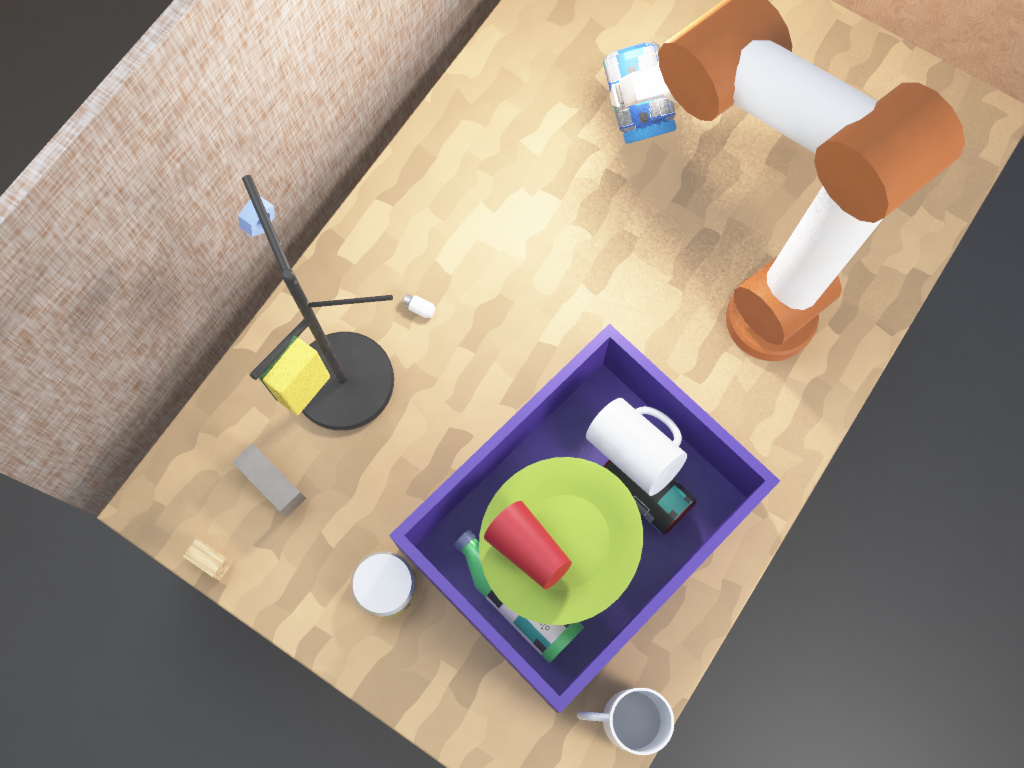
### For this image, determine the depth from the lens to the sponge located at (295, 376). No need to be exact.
1.2 metres

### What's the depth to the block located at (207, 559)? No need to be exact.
1.4 metres

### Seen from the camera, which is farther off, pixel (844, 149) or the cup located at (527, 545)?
The cup located at (527, 545)

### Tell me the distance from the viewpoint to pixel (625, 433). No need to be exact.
1.4 metres

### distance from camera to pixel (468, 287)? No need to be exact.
1.6 metres

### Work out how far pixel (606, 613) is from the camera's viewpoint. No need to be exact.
1.4 metres

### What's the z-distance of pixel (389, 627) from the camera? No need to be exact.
1.4 metres

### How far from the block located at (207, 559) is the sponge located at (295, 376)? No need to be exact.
0.3 metres

